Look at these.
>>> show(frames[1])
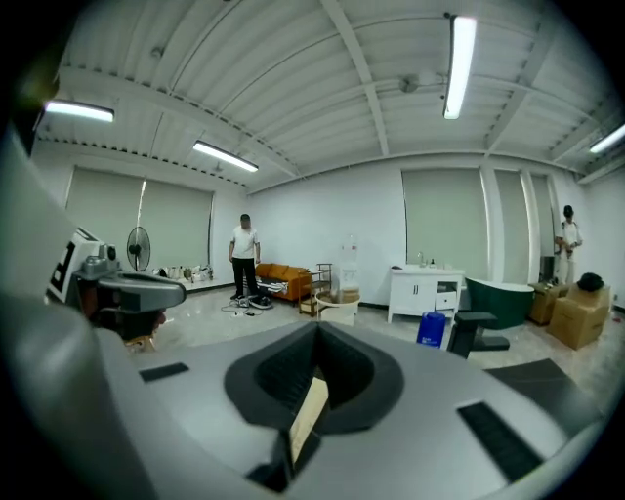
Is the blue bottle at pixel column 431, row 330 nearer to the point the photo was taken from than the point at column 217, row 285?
Yes

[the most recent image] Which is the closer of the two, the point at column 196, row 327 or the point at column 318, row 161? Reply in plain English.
That would be the point at column 196, row 327.

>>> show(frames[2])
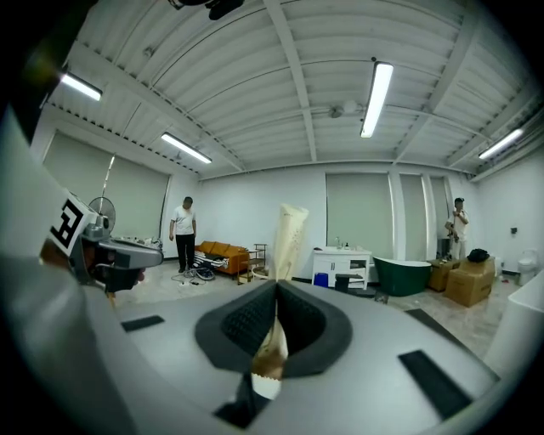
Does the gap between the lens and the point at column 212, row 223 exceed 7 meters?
No

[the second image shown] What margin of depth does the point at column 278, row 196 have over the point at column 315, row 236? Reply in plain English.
The gap is 0.47 meters.

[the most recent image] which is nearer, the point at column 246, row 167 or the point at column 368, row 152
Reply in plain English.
The point at column 368, row 152 is closer.

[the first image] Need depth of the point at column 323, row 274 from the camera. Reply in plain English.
Somewhere near 3.16 meters.

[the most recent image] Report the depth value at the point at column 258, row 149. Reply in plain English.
The camera is 2.87 meters from the point at column 258, row 149.

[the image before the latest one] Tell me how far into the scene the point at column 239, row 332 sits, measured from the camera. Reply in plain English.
About 1.72 meters from the camera.

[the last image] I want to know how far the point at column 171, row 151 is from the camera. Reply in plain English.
About 2.77 meters.

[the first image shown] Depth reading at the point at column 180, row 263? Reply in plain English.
About 3.06 meters.

